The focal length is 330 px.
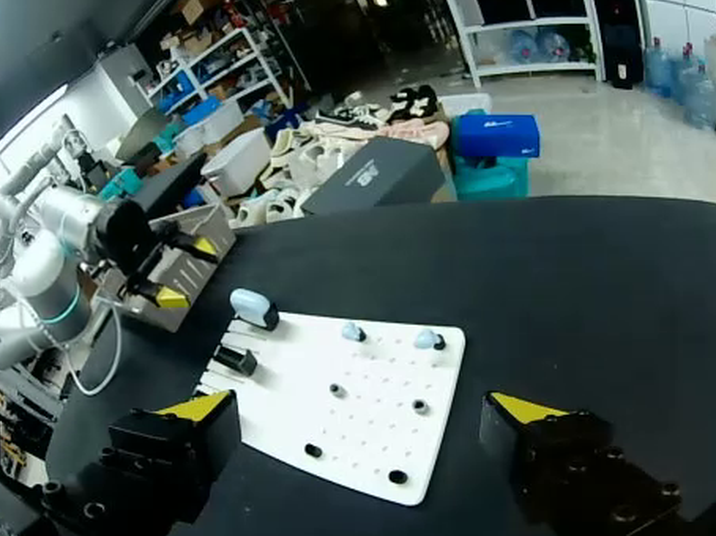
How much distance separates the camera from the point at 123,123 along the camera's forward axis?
144.52 inches

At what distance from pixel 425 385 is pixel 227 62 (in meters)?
4.182

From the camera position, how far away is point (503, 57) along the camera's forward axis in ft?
7.691

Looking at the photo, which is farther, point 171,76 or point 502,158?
point 171,76

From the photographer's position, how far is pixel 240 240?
59.0cm

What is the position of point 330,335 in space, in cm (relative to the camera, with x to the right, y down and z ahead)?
(-2.9, 7.0, 34.1)

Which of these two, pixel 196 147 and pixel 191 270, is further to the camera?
pixel 196 147

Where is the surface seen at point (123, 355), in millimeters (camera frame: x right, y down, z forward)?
(-453, 166, 511)

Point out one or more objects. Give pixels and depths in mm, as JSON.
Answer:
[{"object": "board", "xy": [371, 431], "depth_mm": 251}]

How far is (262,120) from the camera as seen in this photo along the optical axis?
3.113 metres

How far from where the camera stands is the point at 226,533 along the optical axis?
228 mm

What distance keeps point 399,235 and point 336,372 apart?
0.628 ft

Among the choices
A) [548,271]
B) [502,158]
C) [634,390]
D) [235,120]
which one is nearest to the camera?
[634,390]

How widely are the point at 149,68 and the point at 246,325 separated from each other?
5526mm

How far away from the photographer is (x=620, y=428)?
0.555ft

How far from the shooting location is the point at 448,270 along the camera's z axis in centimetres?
34.6

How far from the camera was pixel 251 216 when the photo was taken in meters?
1.040

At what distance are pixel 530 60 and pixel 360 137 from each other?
2.331m
